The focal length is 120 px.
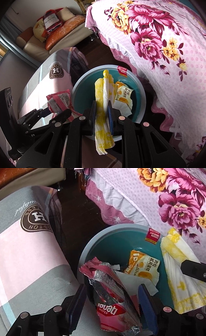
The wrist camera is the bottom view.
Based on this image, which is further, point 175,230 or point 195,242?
point 195,242

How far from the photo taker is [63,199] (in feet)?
3.042

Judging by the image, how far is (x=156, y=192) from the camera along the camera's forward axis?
0.927ft

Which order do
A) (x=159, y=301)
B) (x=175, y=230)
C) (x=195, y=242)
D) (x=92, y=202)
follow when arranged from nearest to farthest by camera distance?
(x=159, y=301) < (x=175, y=230) < (x=195, y=242) < (x=92, y=202)

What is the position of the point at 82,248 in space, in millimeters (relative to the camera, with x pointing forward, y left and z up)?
(730, 131, 23)

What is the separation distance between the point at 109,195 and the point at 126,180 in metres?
0.119

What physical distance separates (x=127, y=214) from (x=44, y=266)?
0.392m

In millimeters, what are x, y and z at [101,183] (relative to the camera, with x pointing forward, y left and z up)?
(453, 12, 300)

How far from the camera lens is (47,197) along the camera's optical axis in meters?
0.307

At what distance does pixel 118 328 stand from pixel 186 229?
0.986 ft

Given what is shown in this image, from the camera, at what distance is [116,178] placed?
1.177ft

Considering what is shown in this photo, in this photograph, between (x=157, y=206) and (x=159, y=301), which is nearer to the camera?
(x=159, y=301)

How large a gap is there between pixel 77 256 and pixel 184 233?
1.928 ft

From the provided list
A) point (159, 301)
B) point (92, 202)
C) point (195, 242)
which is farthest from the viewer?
point (92, 202)

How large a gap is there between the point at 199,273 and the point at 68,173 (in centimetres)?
133.7

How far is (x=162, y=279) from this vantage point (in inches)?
11.28

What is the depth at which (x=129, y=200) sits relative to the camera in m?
0.381

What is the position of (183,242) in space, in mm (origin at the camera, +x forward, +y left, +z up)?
(136, -112, 15)

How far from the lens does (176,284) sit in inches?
5.28

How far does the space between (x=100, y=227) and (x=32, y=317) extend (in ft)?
2.494

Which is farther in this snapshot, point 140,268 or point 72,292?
point 140,268

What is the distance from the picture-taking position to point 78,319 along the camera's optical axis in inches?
3.17

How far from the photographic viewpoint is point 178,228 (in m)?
0.282
